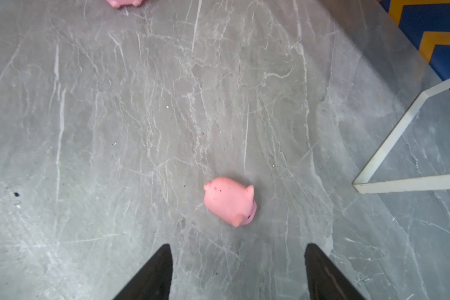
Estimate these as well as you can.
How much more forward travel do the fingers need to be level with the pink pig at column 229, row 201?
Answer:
Estimated 54mm.
